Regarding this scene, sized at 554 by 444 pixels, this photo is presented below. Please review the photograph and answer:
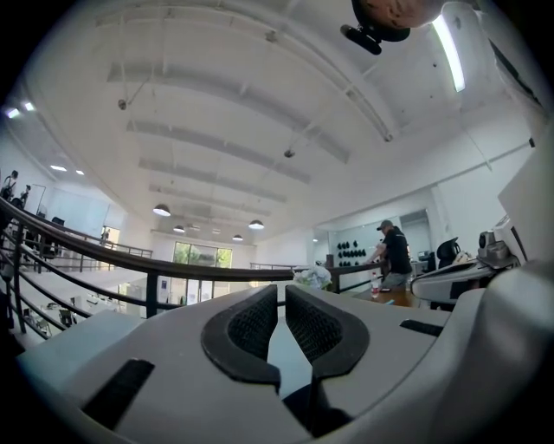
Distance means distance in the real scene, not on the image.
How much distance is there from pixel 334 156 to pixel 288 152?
1365 millimetres

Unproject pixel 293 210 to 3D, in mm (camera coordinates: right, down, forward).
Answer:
(425, -381, 4682)

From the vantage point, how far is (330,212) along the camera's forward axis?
3332mm

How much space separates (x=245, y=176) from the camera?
3.902m

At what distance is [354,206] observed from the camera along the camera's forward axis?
276.1cm

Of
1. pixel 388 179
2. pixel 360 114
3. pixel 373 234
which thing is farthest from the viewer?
pixel 373 234

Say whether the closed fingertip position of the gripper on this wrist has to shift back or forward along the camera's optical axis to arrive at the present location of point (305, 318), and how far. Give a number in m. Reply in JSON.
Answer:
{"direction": "back", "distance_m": 0.038}

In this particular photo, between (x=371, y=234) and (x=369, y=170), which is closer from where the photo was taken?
(x=369, y=170)

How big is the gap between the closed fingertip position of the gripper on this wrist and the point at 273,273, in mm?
751

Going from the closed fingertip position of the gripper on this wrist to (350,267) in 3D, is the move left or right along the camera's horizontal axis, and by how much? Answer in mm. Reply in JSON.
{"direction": "right", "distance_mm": 733}

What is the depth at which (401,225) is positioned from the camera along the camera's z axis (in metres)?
3.239

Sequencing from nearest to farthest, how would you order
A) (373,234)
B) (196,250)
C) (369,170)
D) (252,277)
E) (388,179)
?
(252,277)
(388,179)
(369,170)
(373,234)
(196,250)

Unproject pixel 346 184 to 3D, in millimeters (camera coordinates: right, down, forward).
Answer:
(1627, -910, 2999)

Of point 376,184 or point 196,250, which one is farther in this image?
point 196,250

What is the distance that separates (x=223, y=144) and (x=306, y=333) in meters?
3.687

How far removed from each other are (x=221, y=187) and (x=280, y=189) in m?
2.066

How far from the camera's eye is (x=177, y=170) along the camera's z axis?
127.12 inches

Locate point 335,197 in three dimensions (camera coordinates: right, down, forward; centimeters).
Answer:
(141.5, -61.6, 324.8)

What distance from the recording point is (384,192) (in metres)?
2.181

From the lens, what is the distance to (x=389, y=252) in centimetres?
150.3

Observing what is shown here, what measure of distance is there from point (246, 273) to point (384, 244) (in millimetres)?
1840

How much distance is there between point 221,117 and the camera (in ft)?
6.975

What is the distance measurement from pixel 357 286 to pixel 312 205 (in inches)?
113.10

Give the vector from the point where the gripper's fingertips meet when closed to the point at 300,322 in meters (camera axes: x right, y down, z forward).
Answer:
(0.005, 0.017, -0.033)

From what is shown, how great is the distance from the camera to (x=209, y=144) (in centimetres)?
265.8

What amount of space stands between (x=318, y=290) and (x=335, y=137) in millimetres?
3334

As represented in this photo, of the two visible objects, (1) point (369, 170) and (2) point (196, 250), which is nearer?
(1) point (369, 170)
